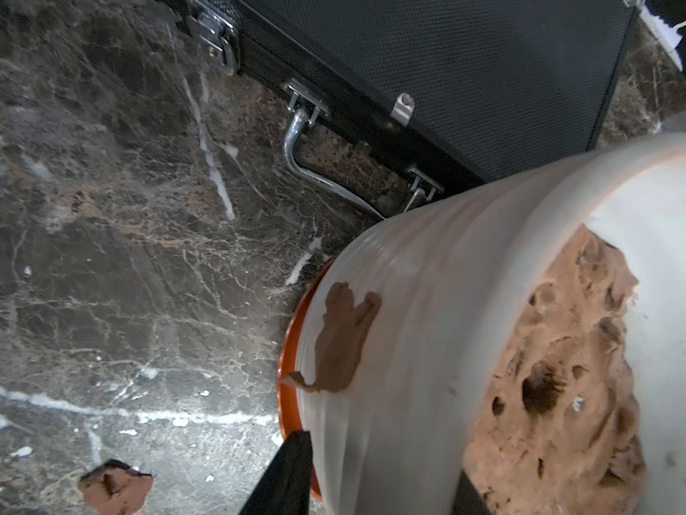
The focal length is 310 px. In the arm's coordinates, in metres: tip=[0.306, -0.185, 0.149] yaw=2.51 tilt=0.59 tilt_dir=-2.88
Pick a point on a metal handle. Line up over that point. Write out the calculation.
Metal handle: pixel (302, 116)
Going straight down, the gripper lands at: (294, 345)
Offset right in the picture ≈ 0.005 m
Offset up in the picture ≈ 0.137 m
Picture right, in the arm's axes = (cos(yaw), sin(yaw)) = (cos(2.51), sin(2.51)) = (-0.807, 0.590)
Picture up, in the arm's axes = (-sin(yaw), cos(yaw)) = (-0.590, -0.807)
Move = offset right · picture right + offset up · picture up = 0.005 · (-0.807, 0.590) + 0.137 · (-0.590, -0.807) = (-0.085, -0.108) m
Target = tip + move = (0.306, -0.185) + (-0.085, -0.108) = (0.221, -0.293) m
Distance to move = √((-0.085)² + (-0.108)²) = 0.137 m
Lined up before moving (within 0.02 m)? 0.137 ≥ 0.02, so no
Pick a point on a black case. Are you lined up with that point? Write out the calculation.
Black case: pixel (507, 70)
Going straight down, the gripper lands at: (294, 345)
Offset right in the picture ≈ 0.131 m
Offset up in the picture ≈ 0.169 m
Picture right, in the arm's axes = (cos(yaw), sin(yaw)) = (cos(2.51), sin(2.51)) = (-0.807, 0.590)
Picture up, in the arm's axes = (-sin(yaw), cos(yaw)) = (-0.590, -0.807)
Move = offset right · picture right + offset up · picture up = 0.131 · (-0.807, 0.590) + 0.169 · (-0.590, -0.807) = (-0.205, -0.059) m
Target = tip + move = (0.306, -0.185) + (-0.205, -0.059) = (0.101, -0.244) m
Distance to move = √((-0.205)² + (-0.059)²) = 0.213 m
Lined up (within 0.02 m)? 0.213 ≥ 0.02, so no
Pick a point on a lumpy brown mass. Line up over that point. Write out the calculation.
Lumpy brown mass: pixel (552, 459)
Going straight down, the gripper lands at: (294, 345)
Offset right in the picture ≈ 0.088 m
Offset up in the picture ≈ -0.027 m
Picture right, in the arm's axes = (cos(yaw), sin(yaw)) = (cos(2.51), sin(2.51)) = (-0.807, 0.590)
Picture up, in the arm's axes = (-sin(yaw), cos(yaw)) = (-0.590, -0.807)
Move = offset right · picture right + offset up · picture up = 0.088 · (-0.807, 0.590) + (-0.027) · (-0.590, -0.807) = (-0.055, 0.074) m
Target = tip + move = (0.306, -0.185) + (-0.055, 0.074) = (0.251, -0.111) m
Distance to move = √((-0.055)² + 0.074²) = 0.092 m
Lined up before moving (within 0.02 m)? 0.092 ≥ 0.02, so no
